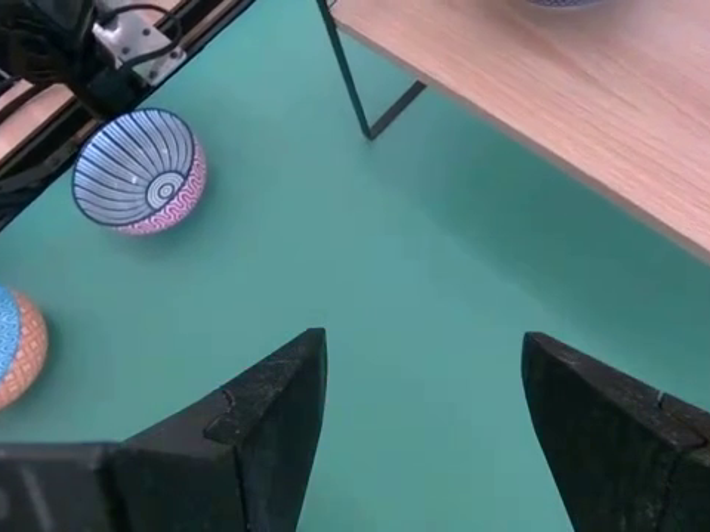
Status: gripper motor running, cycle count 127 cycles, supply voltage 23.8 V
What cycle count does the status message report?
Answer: The reported cycle count is 127 cycles.
Could you estimate how far the surface at (249,192) is from the camera? Reply in plain English.
Answer: Depth: 18.7 in.
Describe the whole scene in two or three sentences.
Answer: A pair of black gripper fingers reaches in over a plain green surface. Patterned bowls sit on the left, and a light wooden shelf with black metal legs stands at the upper right with part of another bowl on top. Black machinery with a cable is visible in the top left corner.
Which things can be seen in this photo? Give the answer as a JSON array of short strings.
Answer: ["striped bowl with a pink patterned outside", "orange patterned bowl with a blue inside", "partly visible bowl at the top edge", "wooden shelf with black metal legs", "green surface", "black gripper fingers", "black machinery with a cable"]
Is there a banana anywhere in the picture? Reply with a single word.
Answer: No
